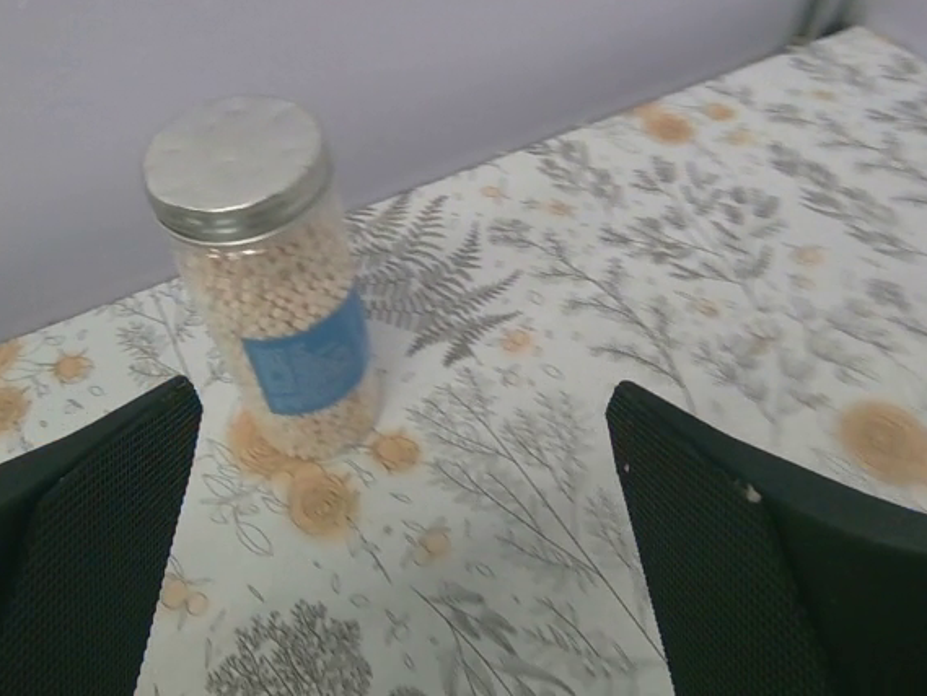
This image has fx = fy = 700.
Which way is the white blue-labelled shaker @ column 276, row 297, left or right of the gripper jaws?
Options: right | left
left
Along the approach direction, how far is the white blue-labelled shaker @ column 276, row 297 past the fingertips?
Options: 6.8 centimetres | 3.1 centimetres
6.8 centimetres
